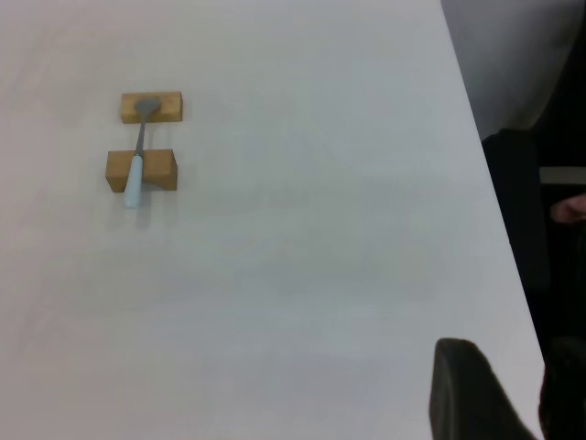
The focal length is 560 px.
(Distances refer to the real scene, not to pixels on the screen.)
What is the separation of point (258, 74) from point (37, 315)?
1.110 ft

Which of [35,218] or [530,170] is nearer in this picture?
[35,218]

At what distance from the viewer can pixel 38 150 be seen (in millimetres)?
562

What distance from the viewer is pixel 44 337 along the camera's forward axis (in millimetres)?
471

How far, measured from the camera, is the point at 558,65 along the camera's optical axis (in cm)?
93.1

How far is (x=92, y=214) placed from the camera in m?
0.531

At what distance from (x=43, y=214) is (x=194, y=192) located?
14.1cm

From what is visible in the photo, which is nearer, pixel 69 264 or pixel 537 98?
pixel 69 264

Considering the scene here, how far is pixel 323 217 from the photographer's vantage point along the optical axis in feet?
1.772

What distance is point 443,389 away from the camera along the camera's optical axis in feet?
0.339

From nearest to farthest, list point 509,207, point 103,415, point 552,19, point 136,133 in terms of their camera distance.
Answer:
point 103,415
point 136,133
point 509,207
point 552,19

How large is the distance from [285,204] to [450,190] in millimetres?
168

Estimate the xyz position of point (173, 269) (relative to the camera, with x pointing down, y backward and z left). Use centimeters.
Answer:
(4.0, -50.7, 10.4)

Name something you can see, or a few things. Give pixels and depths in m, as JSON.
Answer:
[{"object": "spoon", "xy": [137, 164], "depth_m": 0.511}]

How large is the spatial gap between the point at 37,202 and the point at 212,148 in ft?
0.575

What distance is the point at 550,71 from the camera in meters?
0.943

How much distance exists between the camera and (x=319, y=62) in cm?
63.9

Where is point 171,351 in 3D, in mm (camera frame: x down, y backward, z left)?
(107, -470, 98)
